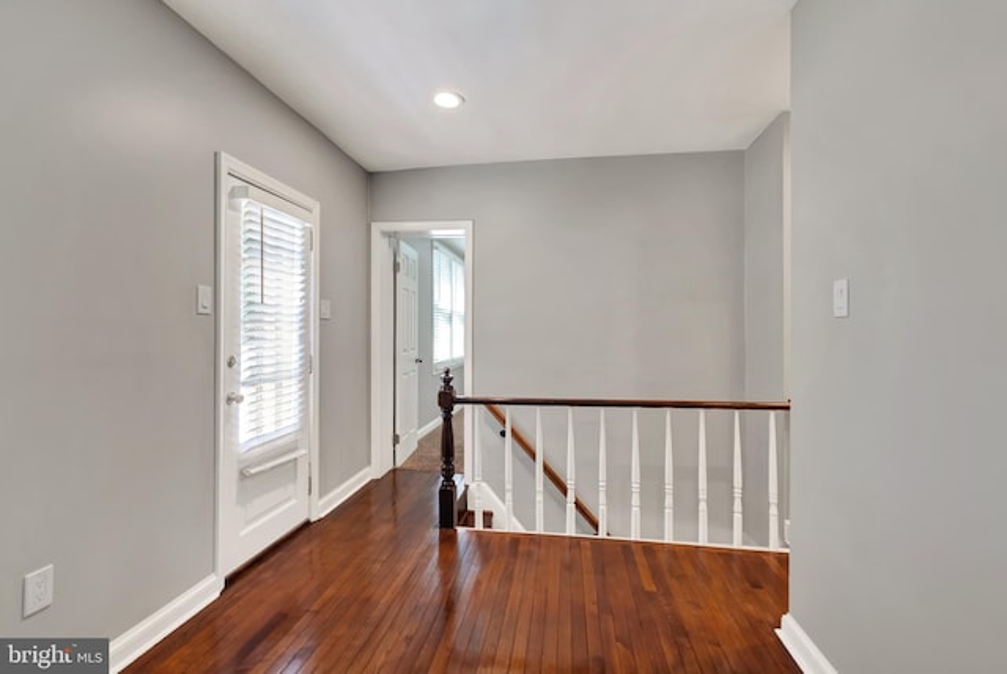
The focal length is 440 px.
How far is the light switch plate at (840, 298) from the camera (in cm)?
140.0
